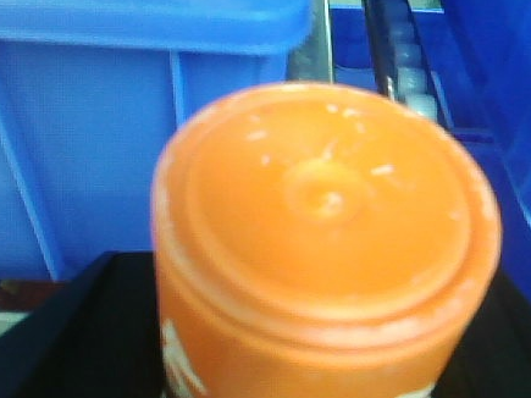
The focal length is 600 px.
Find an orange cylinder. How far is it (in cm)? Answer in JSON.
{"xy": [324, 204], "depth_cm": 7.7}
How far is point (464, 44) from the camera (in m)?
0.473
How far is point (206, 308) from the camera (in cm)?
7.0
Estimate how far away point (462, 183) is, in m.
0.083
